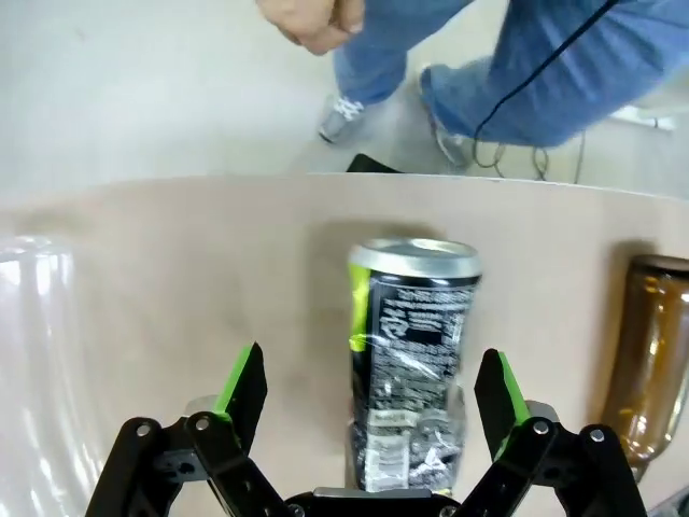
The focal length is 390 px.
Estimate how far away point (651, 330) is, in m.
0.157
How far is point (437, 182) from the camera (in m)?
0.166
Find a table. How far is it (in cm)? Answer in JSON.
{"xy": [160, 269], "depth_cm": 15.9}
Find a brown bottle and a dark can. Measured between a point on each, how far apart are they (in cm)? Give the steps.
Brown bottle: at (645, 355), depth ≈ 16.1 cm
Dark can: at (416, 355), depth ≈ 12.6 cm
Gap in the image plane ≈ 13.9 cm
Depth gap = 16.1 - 12.6 = 3.5 cm
Total distance = √(gap in the image plane² + depth gap²) = √(13.9² + 3.5²) = 14.3 cm
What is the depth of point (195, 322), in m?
0.165
